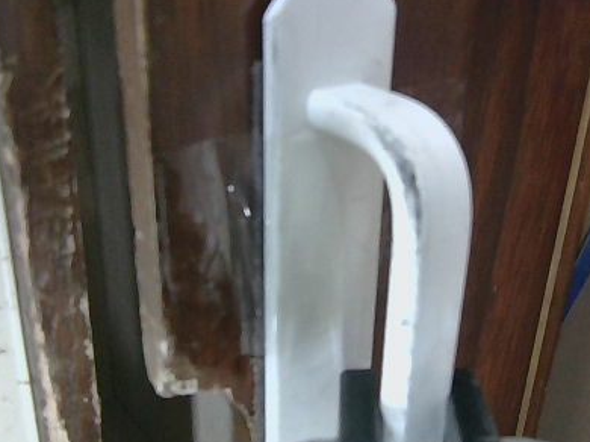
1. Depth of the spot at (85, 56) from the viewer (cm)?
14.3 cm
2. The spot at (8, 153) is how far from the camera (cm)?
14.3 cm
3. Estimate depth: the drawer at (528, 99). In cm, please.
22.6 cm
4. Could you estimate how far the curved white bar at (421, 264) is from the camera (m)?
0.115 m
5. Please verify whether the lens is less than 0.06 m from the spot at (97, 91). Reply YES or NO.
NO
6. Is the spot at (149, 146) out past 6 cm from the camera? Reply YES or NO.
YES
